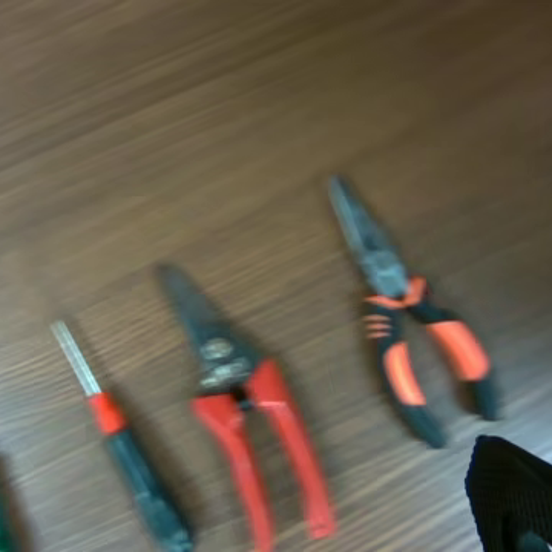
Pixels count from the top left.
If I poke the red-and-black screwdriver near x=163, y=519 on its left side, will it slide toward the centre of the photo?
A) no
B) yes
B

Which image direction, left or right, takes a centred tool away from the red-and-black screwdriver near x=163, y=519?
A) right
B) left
A

